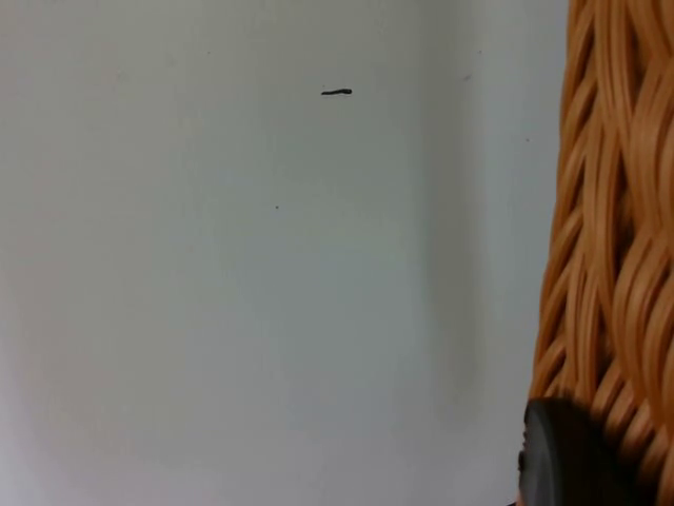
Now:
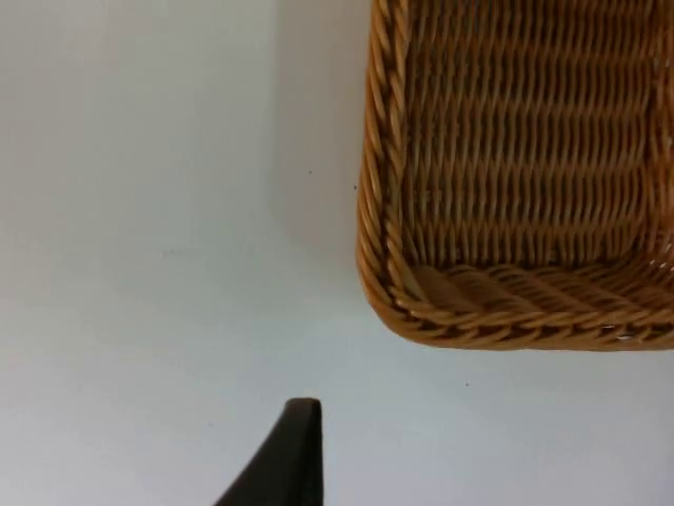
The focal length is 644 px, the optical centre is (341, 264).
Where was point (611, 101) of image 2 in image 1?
out of view
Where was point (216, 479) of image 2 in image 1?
out of view
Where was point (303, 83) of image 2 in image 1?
out of view
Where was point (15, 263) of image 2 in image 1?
out of view
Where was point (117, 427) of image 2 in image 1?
out of view
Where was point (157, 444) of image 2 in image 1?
out of view
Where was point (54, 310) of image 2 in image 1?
out of view
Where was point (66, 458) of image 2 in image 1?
out of view
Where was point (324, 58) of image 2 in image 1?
out of view
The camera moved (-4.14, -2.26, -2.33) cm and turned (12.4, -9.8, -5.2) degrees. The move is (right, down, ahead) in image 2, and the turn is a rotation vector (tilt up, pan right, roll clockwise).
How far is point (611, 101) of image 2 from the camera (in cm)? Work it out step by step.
Match in image 1: out of view, so can't triangulate
Depth by eye ≈ 30.7 cm
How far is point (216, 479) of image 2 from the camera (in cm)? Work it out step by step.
Match in image 1: out of view, so can't triangulate
Depth by eye ≈ 28.4 cm
